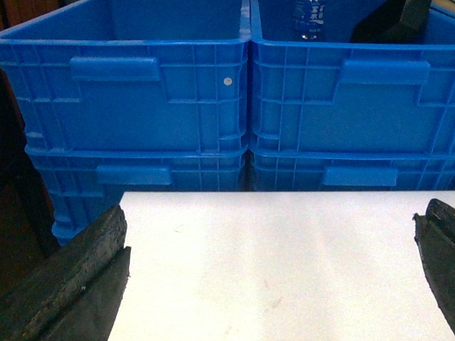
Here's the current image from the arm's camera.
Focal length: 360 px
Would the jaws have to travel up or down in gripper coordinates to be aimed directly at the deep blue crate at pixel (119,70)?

Down.

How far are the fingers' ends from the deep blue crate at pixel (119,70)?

Approximately 0.358 m.

